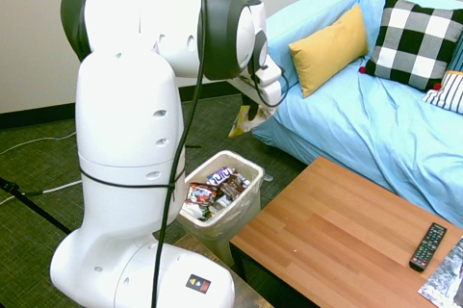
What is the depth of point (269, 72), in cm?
92.8
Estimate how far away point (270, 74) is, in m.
0.93
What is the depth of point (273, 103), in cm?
97.3
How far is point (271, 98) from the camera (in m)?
0.96
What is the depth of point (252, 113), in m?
1.08
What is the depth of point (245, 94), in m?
1.05
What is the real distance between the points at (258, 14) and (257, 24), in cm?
2.2
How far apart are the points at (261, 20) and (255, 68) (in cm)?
12.0
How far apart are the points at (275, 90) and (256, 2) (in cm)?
21.1
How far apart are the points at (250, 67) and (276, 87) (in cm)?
14.3
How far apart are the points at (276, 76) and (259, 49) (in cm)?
13.3
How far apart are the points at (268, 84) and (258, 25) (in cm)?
14.7
